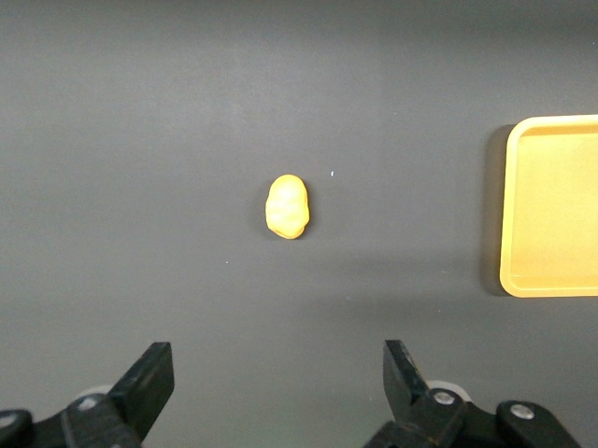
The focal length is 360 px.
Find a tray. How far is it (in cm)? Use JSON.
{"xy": [509, 225], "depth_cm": 52.1}
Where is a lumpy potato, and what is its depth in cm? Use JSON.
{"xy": [287, 206], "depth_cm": 51.1}
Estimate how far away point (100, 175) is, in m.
0.566
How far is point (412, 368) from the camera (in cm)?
12.7
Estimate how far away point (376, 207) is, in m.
0.555
